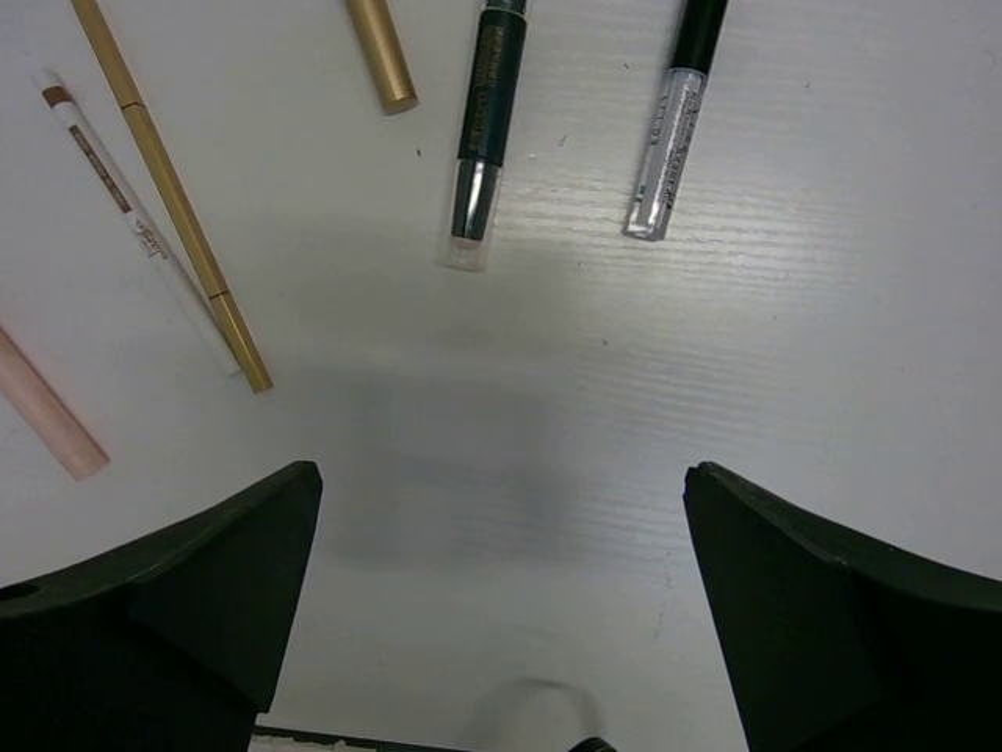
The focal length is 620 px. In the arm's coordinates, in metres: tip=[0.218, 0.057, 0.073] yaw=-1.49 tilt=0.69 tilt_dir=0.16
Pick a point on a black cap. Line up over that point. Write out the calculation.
Black cap: pixel (694, 54)
Spot straight below the gripper: (518, 399)
Offset right in the image ≈ 0.059 m
Offset up in the image ≈ 0.119 m
Image right, in the arm's axes = (cos(yaw), sin(yaw)) = (cos(-1.49), sin(-1.49)) = (0.081, -0.997)
Image up, in the arm's axes = (-sin(yaw), cos(yaw)) = (0.997, 0.081)
Move = offset right * image right + offset up * image up = 0.059 * (0.081, -0.997) + 0.119 * (0.997, 0.081) = (0.123, -0.049) m
Goal = tip + move = (0.218, 0.057) + (0.123, -0.049) = (0.341, 0.008) m
Distance to move = sqrt(0.123^2 + (-0.049)^2) = 0.132 m
Lined up already (within 0.02 m)? 0.132 >= 0.02, so no
